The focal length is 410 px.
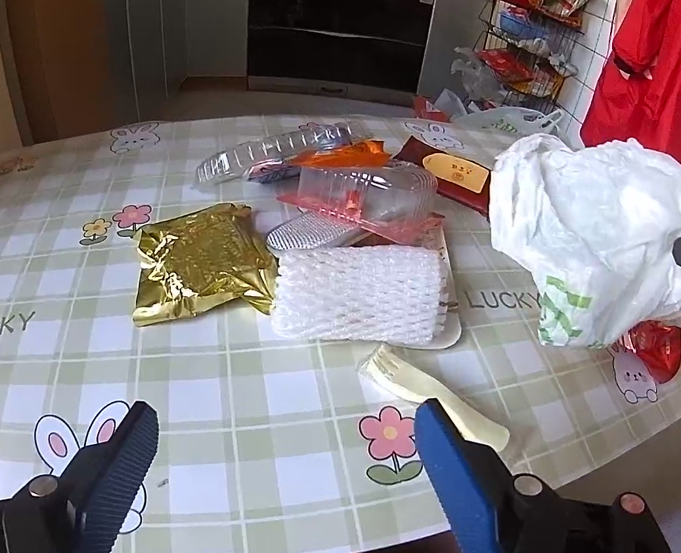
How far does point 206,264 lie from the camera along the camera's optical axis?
1.012 feet

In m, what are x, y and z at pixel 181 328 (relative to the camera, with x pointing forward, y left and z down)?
(0.284, 0.118, 0.039)

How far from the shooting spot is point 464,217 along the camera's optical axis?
0.452m

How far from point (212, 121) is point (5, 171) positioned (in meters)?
0.321

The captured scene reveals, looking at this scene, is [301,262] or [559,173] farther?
[301,262]

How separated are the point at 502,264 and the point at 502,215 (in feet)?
0.620

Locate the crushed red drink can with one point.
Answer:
(658, 349)

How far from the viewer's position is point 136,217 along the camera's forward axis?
1.213 feet

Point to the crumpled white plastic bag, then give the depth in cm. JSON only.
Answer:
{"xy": [595, 228], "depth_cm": 19.9}

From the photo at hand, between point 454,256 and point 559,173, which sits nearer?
point 559,173

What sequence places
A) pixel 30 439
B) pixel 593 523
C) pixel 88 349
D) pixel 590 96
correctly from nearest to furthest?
pixel 593 523, pixel 30 439, pixel 88 349, pixel 590 96

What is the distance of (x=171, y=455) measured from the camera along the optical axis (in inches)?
8.47

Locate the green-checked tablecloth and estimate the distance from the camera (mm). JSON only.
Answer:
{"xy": [24, 280], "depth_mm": 288}

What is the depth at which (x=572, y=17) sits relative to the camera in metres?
1.168

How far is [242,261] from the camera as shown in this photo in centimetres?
31.3

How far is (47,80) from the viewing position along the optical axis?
559mm

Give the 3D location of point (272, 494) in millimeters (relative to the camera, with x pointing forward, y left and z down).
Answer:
(210, 37, 128)

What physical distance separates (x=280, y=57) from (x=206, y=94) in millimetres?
427

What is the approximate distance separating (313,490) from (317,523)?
2.1cm

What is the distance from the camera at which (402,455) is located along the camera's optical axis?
0.242 metres
